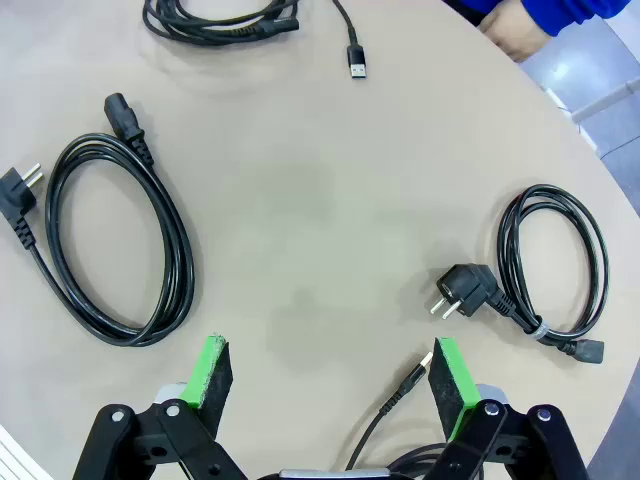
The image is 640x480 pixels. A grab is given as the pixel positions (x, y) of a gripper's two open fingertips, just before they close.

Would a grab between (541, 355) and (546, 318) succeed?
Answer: Yes

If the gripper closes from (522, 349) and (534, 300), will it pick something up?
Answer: Yes

